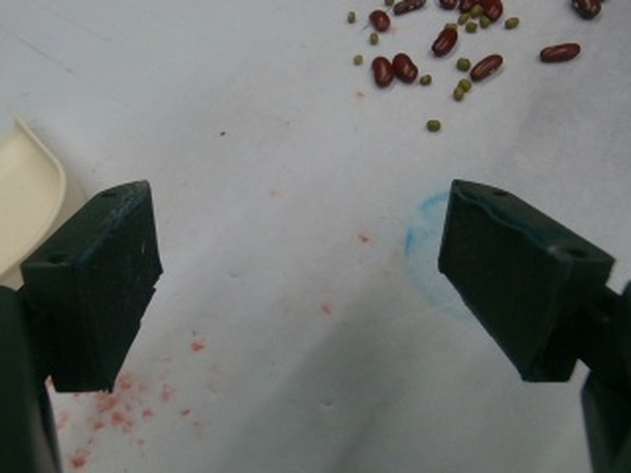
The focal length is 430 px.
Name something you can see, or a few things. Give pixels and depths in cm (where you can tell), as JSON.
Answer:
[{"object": "pale blue ring", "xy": [426, 249]}, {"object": "beans", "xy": [440, 44], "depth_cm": 19.2}]

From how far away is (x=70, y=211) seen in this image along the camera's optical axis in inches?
6.49

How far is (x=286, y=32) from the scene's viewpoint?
221mm

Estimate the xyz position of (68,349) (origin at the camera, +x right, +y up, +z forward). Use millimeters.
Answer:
(-45, -20, 73)

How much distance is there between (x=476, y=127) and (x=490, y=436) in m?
0.11

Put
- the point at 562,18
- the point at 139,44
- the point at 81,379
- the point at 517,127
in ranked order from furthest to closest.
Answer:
1. the point at 139,44
2. the point at 562,18
3. the point at 517,127
4. the point at 81,379

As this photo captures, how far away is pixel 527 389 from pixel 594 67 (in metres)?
0.13

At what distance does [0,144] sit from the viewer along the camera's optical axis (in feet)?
0.68

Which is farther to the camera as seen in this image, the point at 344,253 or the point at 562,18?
the point at 562,18

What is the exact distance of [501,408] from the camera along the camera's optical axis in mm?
122

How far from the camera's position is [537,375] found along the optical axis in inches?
3.33

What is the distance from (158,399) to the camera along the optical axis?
13.6 cm

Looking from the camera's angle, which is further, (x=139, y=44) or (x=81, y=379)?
(x=139, y=44)

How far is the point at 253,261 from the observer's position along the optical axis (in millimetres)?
156

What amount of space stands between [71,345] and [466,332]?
0.11m

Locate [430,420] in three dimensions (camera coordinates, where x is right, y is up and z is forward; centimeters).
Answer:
(3.2, -5.2, 12.3)

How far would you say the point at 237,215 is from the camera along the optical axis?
6.61 inches

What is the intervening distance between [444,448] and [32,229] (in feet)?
0.59
